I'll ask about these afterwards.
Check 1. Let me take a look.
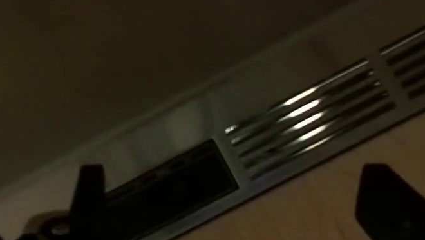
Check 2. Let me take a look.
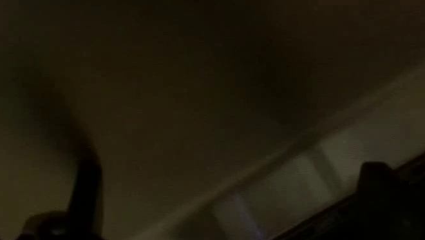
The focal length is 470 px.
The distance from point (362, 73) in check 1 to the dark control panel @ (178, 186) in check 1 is 4.6 inches.
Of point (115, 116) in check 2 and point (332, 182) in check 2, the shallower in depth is point (115, 116) in check 2.
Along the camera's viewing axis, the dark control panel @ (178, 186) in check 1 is 10.0 inches out.
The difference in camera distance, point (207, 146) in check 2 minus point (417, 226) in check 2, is 1.4 inches.
